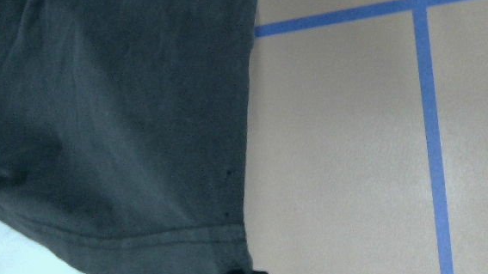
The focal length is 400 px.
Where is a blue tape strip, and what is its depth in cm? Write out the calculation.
Location: (398, 5)
Opposite edges: (254, 32), (411, 3)
Apparent size = sqrt((411 - 254)**2 + (32 - 3)**2) = 160 px
True size ~ 12.0 cm
Distance from the camera = focal length * true size / apparent size = 400 * 12.0 / 160 = 30.0 cm
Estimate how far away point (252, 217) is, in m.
0.355
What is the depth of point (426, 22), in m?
0.297
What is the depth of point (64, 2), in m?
0.326
